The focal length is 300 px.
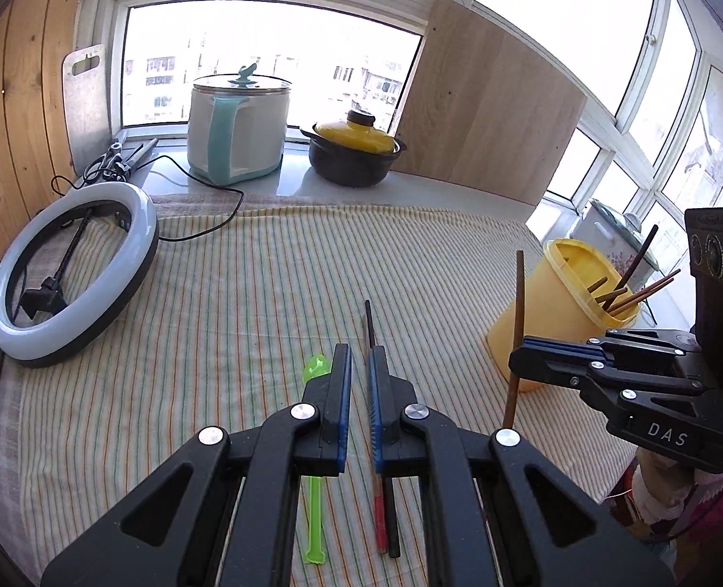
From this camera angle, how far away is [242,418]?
196 mm

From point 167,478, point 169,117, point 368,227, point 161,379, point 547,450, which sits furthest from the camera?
point 169,117

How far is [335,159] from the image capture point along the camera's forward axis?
0.443 m

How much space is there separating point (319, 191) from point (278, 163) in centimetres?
9.2

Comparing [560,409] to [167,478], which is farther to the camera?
[560,409]

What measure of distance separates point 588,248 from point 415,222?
0.268 meters

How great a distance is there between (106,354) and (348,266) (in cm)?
27.5

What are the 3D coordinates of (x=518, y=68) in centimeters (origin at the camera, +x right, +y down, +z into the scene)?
(36.4, -50.5, 45.5)

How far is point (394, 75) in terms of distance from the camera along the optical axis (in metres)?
0.521

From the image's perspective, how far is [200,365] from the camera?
212 millimetres

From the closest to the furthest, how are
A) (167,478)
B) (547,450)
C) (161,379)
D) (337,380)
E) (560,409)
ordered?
1. (167,478)
2. (337,380)
3. (161,379)
4. (547,450)
5. (560,409)

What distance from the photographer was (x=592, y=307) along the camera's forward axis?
0.614 feet

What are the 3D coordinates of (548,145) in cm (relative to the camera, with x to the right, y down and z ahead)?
(52.9, -40.7, 63.0)

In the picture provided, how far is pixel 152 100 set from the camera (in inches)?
15.85

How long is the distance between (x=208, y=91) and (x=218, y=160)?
10.3 centimetres

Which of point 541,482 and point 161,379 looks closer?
point 541,482

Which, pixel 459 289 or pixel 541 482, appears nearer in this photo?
pixel 541 482

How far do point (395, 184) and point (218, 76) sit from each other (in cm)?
39.6

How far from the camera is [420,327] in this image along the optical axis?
31.2 cm

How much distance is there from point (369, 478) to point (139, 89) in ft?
2.467

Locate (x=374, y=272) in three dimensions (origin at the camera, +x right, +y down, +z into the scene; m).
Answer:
(0.016, -0.025, 0.350)

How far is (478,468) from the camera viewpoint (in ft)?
0.217

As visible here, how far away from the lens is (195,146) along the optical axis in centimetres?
35.0
